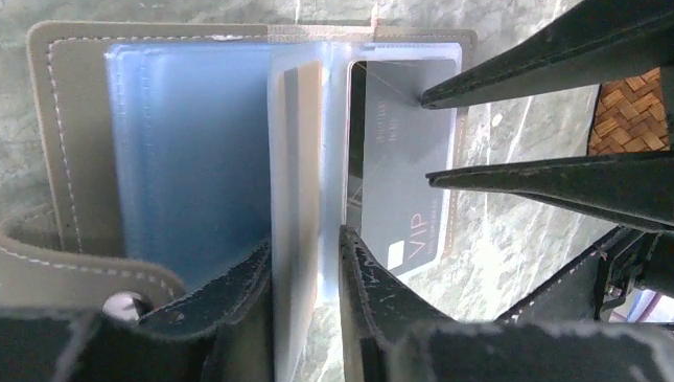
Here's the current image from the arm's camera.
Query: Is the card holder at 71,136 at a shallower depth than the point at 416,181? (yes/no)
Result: yes
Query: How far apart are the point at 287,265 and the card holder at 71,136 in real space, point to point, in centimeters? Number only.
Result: 6.1
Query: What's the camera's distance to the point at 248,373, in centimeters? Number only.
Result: 8.3
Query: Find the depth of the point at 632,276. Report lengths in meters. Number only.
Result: 0.422
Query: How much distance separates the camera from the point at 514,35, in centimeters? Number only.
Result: 21.5
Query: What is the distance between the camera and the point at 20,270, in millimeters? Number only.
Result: 106
